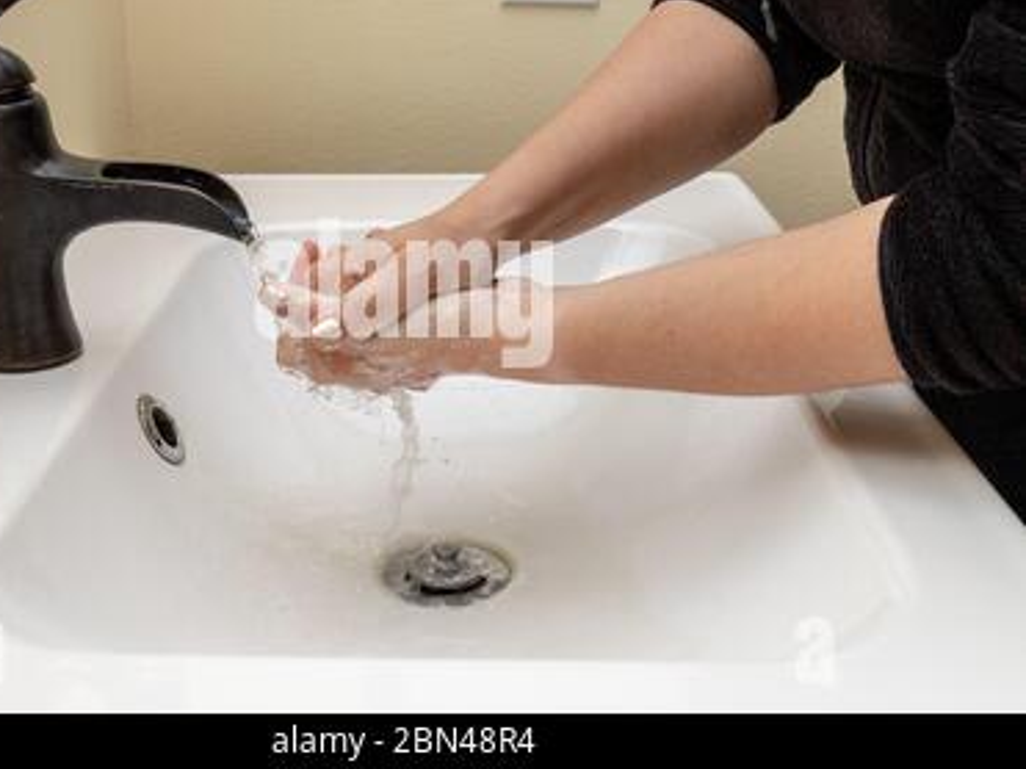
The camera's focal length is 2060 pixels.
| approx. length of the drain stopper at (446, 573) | 6 cm |
